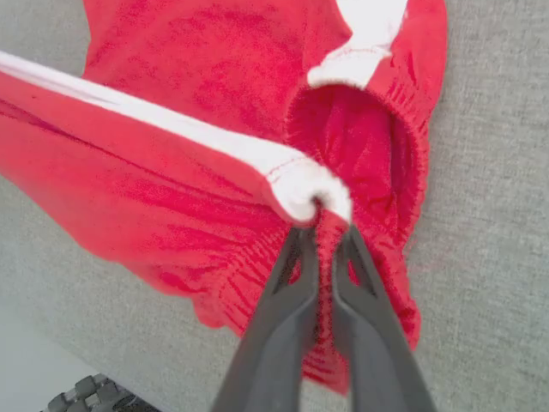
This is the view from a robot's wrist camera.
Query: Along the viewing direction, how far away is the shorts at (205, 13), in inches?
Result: About 8.3 inches.
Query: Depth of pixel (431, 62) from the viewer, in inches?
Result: About 5.7 inches.
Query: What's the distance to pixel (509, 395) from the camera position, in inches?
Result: About 5.2 inches.
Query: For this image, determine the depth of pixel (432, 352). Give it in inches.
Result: About 5.7 inches.
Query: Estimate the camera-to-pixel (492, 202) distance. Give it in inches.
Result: About 5.4 inches.
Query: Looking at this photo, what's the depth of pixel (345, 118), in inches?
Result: About 5.7 inches.
